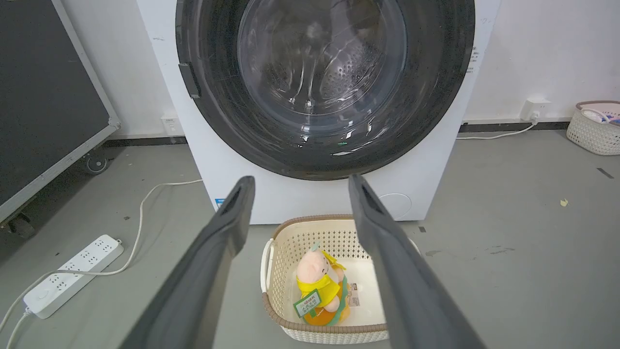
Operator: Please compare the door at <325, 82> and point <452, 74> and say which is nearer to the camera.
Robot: point <452, 74>
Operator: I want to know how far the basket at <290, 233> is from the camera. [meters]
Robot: about 0.560 meters
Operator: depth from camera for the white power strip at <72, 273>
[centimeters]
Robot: about 61.8 centimeters
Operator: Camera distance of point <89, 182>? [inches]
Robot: about 39.3 inches
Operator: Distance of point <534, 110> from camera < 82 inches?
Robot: yes
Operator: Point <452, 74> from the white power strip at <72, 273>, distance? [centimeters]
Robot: about 101.6 centimeters
